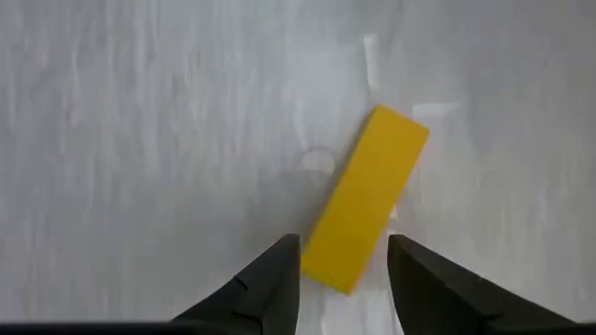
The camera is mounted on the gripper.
In the wrist view, how should the gripper be shifted to sit in line with the yellow bar block?
=> right: 1.3 centimeters and up: 0.5 centimeters
What is the depth gap between the gripper fingertips and the yellow bar block, along the approach direction only?
Options: 5.2 centimeters | 8.4 centimeters | 2.0 centimeters | 3.2 centimeters
=> 3.2 centimeters
